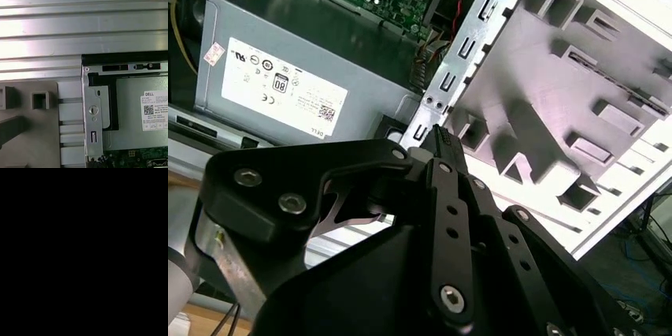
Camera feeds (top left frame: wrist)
Question: closest to cam between the point at <28, 97> and the point at <137, 147>?
Answer: point at <137, 147>

Question: Give the depth of the point at <84, 16> relative to the camera. (in mm)
Answer: 386

Question: Determine whether the point at <151, 145> is positioned farther from the camera than the point at <51, 71>. True or false?
Answer: false

Question: Given 300 millimetres, is the point at <44, 50> nearer the camera than that? True or false?
Answer: false

Question: Less than 90 millimetres from the camera: is that where the point at <111, 93> is? True or false?
Answer: false

